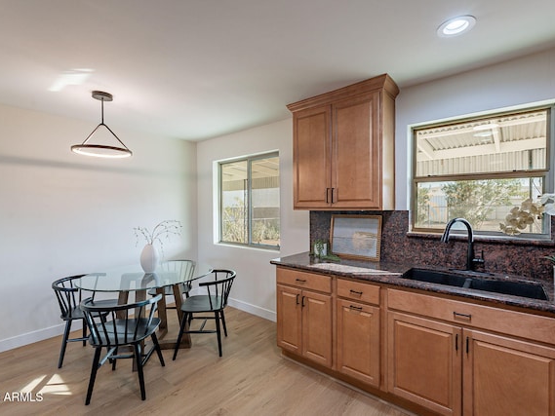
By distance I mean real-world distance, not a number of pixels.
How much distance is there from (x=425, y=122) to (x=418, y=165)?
37 centimetres

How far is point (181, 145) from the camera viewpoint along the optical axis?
171 inches

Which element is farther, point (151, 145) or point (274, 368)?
point (151, 145)

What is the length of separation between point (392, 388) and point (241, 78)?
260 cm

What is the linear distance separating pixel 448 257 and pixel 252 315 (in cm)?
251

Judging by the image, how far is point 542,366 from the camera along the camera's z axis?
1.39 m

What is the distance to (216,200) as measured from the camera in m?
4.34

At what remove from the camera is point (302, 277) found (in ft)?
7.86

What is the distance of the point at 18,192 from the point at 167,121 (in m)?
1.70

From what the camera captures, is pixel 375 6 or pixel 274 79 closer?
pixel 375 6

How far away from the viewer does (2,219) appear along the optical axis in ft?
9.47

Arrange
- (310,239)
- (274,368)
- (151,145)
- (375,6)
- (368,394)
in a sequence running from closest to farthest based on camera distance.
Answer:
(375,6) < (368,394) < (274,368) < (310,239) < (151,145)

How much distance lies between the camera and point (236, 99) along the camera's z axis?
8.93 ft

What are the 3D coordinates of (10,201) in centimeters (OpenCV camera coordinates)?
(-275, -7, 293)

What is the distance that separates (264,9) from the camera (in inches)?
58.4

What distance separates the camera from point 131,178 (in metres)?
3.79

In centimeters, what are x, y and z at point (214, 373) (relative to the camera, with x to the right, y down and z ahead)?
(-55, 145, 243)

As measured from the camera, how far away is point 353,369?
83.0 inches

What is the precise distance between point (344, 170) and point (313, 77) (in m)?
0.82

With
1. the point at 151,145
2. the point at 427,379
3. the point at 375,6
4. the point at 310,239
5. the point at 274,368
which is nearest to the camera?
the point at 375,6

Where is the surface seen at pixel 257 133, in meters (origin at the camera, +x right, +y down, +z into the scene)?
(-0.25, -0.97, 3.64)

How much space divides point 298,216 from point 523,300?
2111 mm
